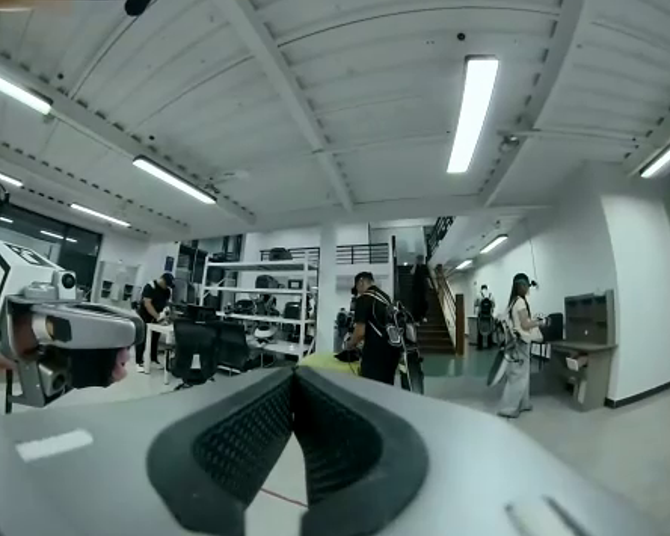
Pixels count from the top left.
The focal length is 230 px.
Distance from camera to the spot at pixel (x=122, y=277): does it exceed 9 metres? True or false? False
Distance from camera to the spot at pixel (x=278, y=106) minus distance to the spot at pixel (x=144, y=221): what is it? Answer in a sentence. I'd say -2.03 metres.
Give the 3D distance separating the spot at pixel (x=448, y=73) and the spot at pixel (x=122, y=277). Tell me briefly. Roughly 6.69 metres in a straight line.
